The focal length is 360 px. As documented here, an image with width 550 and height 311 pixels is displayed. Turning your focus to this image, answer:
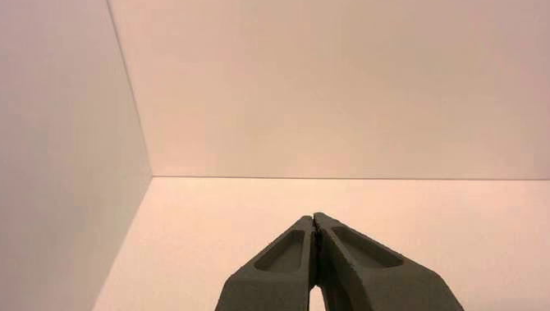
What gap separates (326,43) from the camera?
0.545 m

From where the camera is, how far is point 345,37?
538 millimetres

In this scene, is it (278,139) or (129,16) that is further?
(278,139)

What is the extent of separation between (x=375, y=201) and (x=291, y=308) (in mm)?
581

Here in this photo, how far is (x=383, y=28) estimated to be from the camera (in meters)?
0.527

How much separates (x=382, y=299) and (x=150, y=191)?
0.637 metres

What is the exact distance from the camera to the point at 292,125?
0.628m

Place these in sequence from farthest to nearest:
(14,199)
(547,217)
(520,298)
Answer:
(547,217) → (520,298) → (14,199)

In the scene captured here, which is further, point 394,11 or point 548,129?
point 548,129

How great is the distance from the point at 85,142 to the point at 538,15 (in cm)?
66.1

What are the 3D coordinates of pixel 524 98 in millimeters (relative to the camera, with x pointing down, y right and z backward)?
(-97, 419, -579)

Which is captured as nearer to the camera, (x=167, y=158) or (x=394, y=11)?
(x=394, y=11)

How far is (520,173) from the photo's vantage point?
2.189ft

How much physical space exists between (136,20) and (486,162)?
654 mm

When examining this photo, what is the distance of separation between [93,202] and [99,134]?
9.4 centimetres

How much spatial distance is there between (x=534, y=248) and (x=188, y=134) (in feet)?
1.977

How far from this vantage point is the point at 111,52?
541 mm

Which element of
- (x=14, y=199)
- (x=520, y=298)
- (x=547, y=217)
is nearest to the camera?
(x=14, y=199)

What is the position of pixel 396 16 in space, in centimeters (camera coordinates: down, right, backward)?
(-20.3, 17.7, -51.6)

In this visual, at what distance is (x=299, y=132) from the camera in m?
0.636

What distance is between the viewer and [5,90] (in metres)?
0.351

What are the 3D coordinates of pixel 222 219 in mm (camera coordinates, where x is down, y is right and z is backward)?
(108, -87, -601)

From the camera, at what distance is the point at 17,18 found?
1.208ft
